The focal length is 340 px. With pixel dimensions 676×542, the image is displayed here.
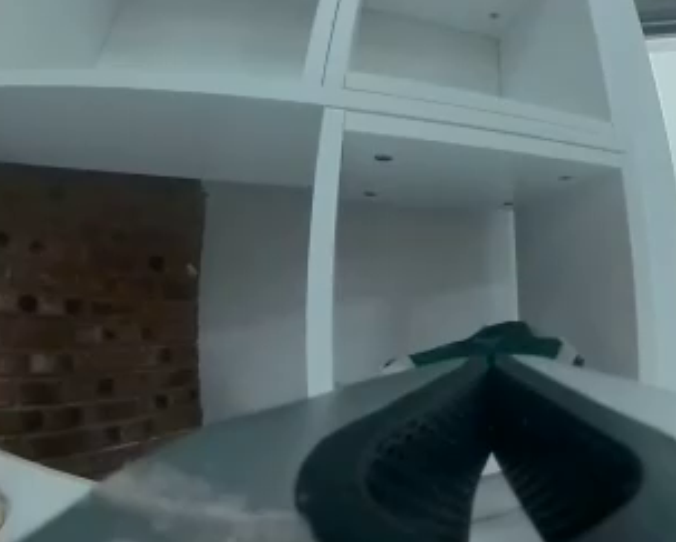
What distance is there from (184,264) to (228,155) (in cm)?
70.0

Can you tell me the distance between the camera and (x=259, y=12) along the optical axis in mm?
452

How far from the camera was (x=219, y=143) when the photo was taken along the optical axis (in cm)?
31.8

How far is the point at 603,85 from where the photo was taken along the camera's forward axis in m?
0.22

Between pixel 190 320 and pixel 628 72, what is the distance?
46.11 inches

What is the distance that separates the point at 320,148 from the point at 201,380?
95.1cm

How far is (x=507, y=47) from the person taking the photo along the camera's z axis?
1.377 ft

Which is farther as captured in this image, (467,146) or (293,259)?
(293,259)

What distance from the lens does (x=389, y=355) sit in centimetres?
44.8

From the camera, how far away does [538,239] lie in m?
0.37

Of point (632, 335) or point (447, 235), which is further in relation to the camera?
point (447, 235)

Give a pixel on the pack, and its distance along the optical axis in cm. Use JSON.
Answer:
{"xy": [507, 335], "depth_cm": 30.3}

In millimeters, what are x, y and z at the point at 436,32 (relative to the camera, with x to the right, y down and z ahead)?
(135, -389, 448)

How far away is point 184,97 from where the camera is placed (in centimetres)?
22.3

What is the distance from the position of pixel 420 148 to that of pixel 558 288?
0.25 meters

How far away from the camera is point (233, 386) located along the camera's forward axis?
92.1 cm

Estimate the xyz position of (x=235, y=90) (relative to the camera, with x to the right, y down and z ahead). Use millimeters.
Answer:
(-76, -115, 216)
